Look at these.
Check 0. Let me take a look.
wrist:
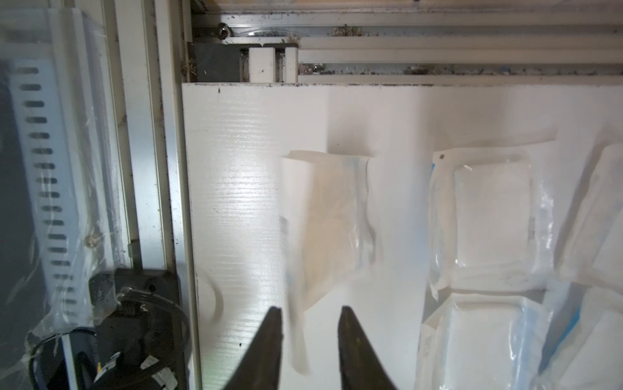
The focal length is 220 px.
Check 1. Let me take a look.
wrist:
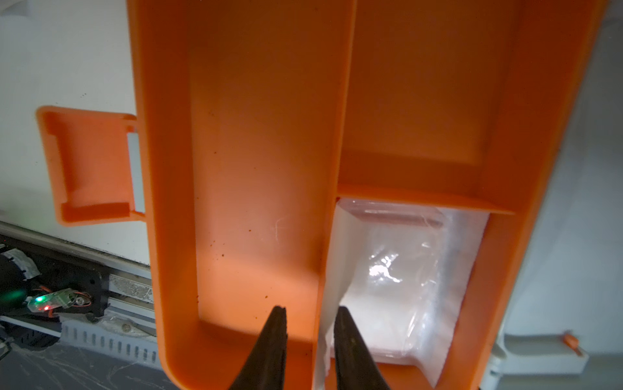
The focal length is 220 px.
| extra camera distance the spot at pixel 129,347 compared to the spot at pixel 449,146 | 7.2 inches |
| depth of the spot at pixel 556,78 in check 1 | 2.9 inches |
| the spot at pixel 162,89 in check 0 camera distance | 6.6 inches |
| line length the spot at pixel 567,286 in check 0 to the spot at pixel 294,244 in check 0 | 8.9 inches |
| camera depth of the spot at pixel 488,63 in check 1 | 3.3 inches |
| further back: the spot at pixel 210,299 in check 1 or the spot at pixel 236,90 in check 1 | the spot at pixel 210,299 in check 1 |
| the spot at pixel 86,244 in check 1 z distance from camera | 9.6 inches |
